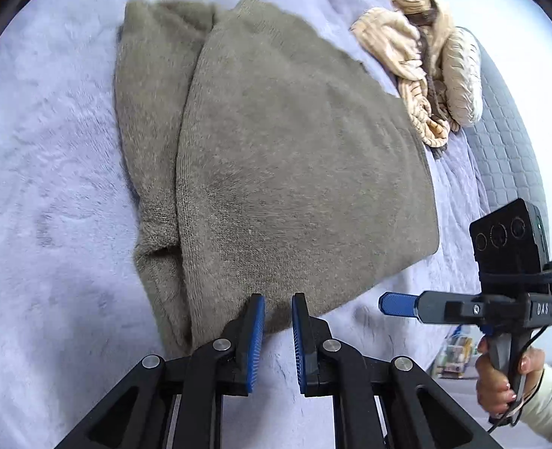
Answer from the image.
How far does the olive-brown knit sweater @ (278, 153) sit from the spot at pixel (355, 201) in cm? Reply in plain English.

The distance of the spot at pixel (355, 201) from the olive-brown knit sweater @ (278, 153) is about 8.4 cm.

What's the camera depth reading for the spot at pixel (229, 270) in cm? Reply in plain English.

Along the camera's viewing axis, the spot at pixel (229, 270) is 12.3 cm out.

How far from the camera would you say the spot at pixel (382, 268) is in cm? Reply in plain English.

The spot at pixel (382, 268) is at a depth of 21.3 cm.

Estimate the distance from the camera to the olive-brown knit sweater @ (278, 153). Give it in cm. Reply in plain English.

Measured from the camera, the olive-brown knit sweater @ (278, 153) is 15.4 cm away.

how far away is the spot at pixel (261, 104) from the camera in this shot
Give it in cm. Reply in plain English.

The spot at pixel (261, 104) sits 14.9 cm from the camera.

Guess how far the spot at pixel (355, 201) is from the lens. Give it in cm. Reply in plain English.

The spot at pixel (355, 201) lies at roughly 19.5 cm from the camera.

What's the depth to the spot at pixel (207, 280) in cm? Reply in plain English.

The distance between the camera and the spot at pixel (207, 280) comes out to 11.4 cm.

